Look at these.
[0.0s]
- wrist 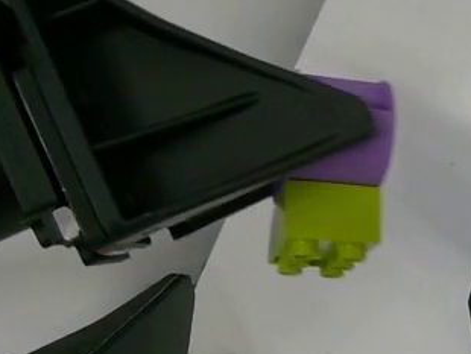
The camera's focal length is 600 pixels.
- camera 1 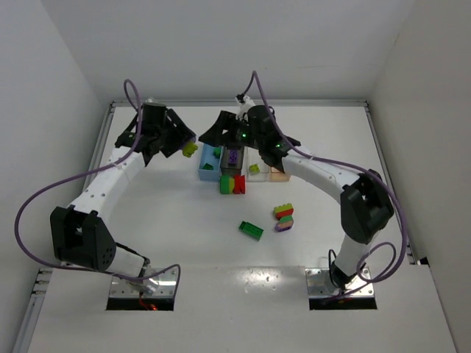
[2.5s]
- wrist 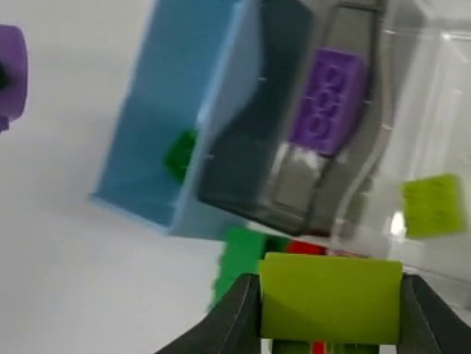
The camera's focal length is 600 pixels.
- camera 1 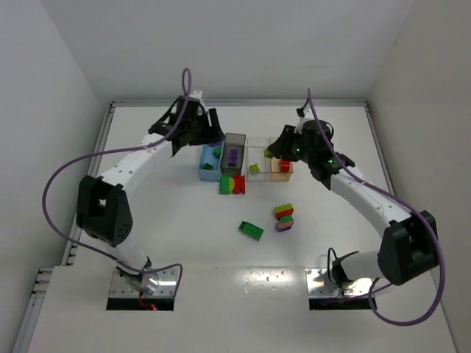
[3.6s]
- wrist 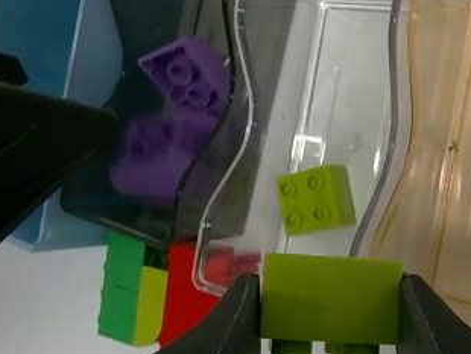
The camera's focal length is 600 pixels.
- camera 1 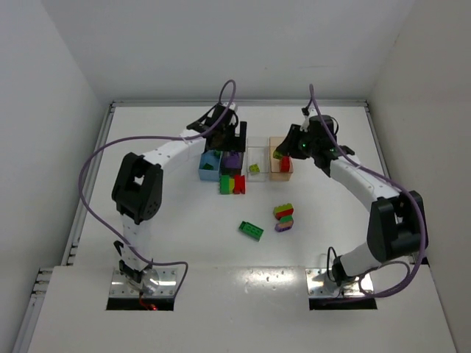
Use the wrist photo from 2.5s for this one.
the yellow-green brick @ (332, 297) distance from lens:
13.2 centimetres
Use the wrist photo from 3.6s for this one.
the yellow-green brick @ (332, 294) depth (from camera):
13.1 centimetres
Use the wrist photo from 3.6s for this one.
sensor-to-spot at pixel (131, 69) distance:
35.7 centimetres
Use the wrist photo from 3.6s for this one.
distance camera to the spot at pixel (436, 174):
28.2 centimetres
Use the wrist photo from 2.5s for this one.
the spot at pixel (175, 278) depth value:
44.2 centimetres
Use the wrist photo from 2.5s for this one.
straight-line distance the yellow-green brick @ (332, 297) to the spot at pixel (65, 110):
45.5 centimetres
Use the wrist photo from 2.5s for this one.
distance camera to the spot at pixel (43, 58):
58.0 centimetres
